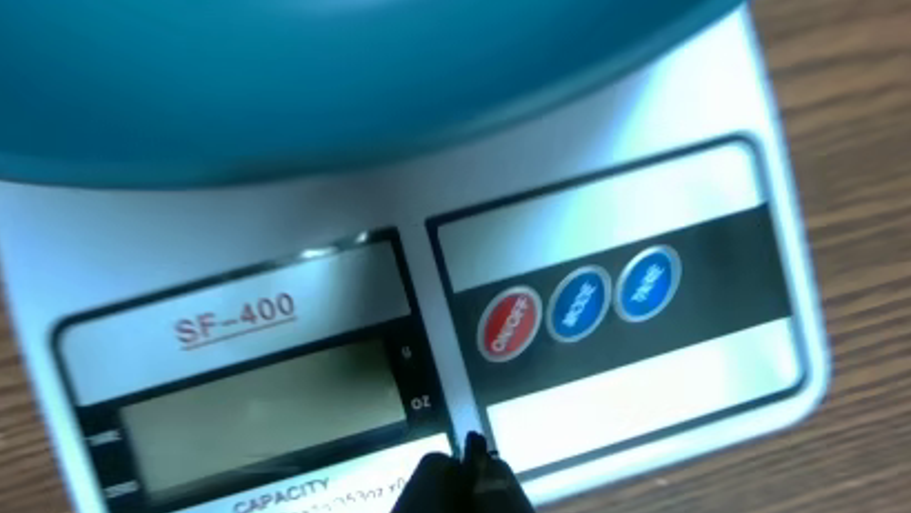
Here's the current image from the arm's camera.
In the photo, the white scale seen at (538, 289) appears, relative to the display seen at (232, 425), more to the right.
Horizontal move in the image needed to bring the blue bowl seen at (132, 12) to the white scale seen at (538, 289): right.
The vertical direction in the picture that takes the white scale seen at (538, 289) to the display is down.
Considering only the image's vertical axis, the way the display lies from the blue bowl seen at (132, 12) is down.
